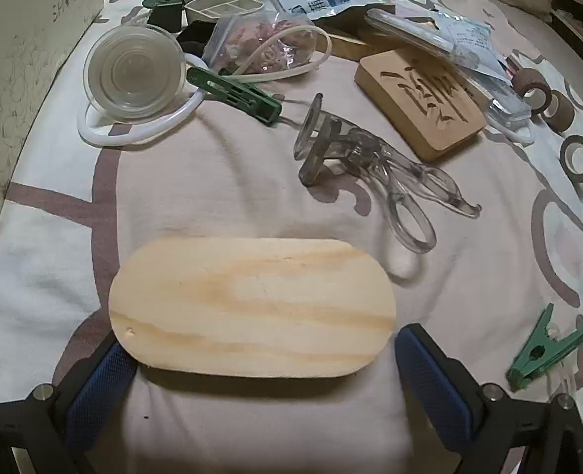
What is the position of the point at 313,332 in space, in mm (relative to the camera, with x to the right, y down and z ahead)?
(6, 27, 83)

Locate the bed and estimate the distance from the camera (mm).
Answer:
(220, 159), 129 mm

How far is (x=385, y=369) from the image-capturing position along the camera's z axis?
0.326 feet

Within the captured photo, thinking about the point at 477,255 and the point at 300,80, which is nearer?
the point at 477,255

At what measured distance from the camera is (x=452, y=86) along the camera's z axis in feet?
0.53

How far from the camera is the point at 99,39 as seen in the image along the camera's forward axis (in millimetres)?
105

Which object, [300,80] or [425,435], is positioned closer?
[425,435]

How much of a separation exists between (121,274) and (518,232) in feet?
0.64

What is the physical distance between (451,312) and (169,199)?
127 millimetres

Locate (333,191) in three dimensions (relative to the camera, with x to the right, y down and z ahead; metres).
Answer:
(0.018, -0.019, 0.130)

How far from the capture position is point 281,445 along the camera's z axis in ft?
0.27

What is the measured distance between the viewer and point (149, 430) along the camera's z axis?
76 mm

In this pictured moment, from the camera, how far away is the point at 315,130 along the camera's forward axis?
0.467ft

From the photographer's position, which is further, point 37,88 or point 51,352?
point 37,88

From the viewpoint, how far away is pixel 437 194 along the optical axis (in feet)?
0.47

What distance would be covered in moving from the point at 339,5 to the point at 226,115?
0.12 metres

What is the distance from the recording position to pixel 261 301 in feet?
0.28

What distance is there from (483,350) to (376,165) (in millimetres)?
100

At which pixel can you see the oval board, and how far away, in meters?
(252, 305), 0.084 meters
